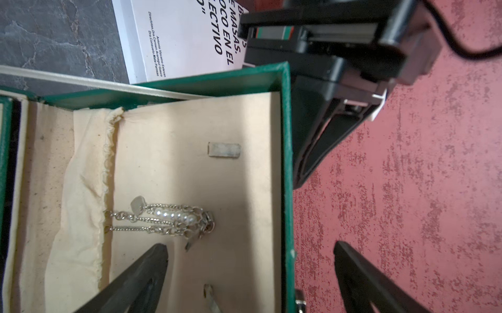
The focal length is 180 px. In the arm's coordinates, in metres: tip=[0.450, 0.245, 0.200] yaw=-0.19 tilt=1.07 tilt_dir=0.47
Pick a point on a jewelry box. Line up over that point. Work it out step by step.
Jewelry box: pixel (286, 135)
Going straight down, the gripper lands at: (246, 252)
Gap right in the image ~ -0.007 m (as if seen from straight overhead; perspective puts the point's pixel right of the landing spot)
Gap up in the image ~ 0.057 m
Image right, in the arm's axes = (cos(yaw), sin(yaw)) = (cos(-0.19), sin(-0.19)) = (0.982, -0.189)
Image up, in the arm's axes = (-sin(yaw), cos(yaw)) = (0.189, 0.982)
Move = gap right * image right + gap up * image up = -0.007 * (0.982, -0.189) + 0.057 * (0.189, 0.982) = (0.004, 0.057) m
Target = tip + move = (0.450, 0.245) + (0.004, 0.057) = (0.454, 0.302) m
Distance to move = sqrt(0.004**2 + 0.057**2) = 0.057 m
Already lined up (within 0.02 m)? 0.057 >= 0.02, so no
